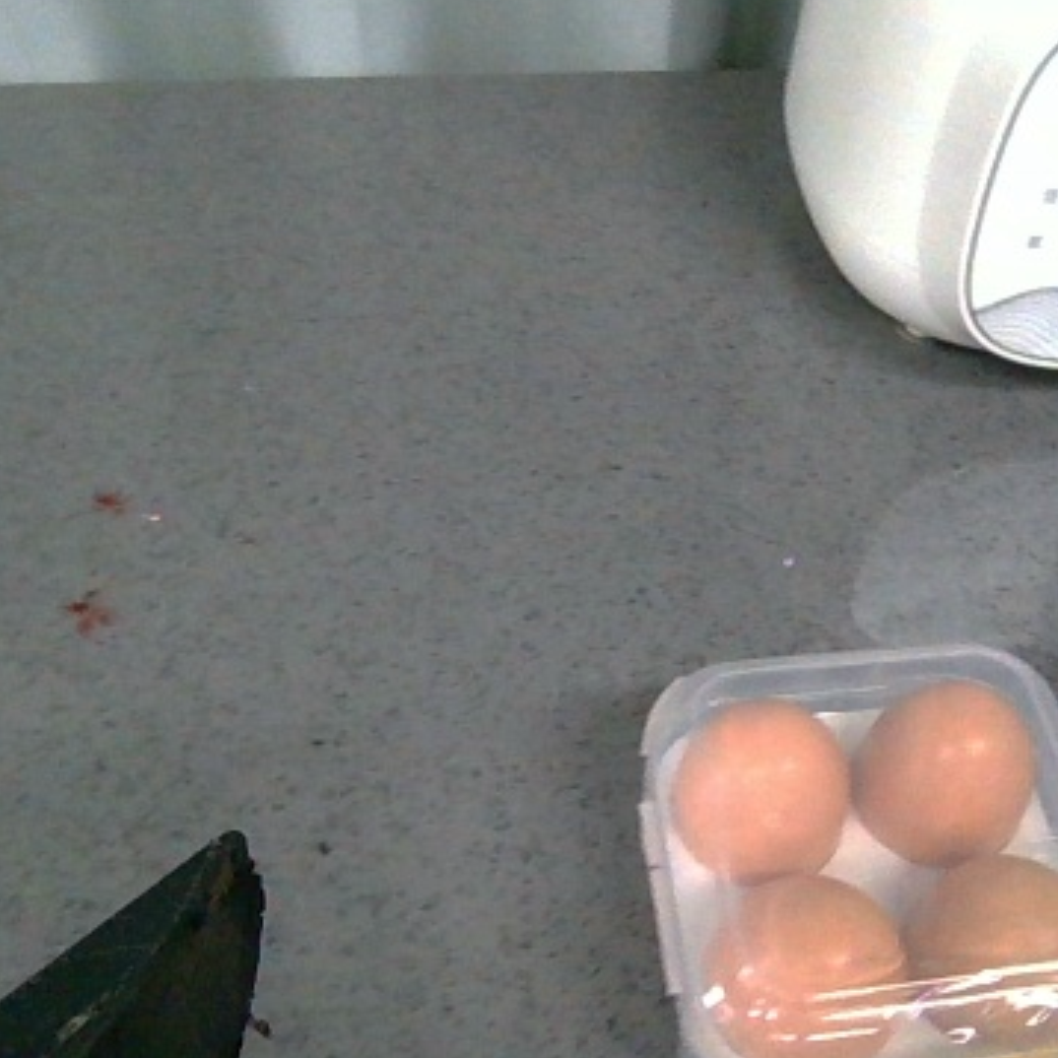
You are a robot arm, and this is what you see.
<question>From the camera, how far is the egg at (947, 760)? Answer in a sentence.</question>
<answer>Along the camera's viewing axis, the egg at (947, 760) is 26.9 cm out.</answer>
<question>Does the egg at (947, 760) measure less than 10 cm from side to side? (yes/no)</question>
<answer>yes</answer>
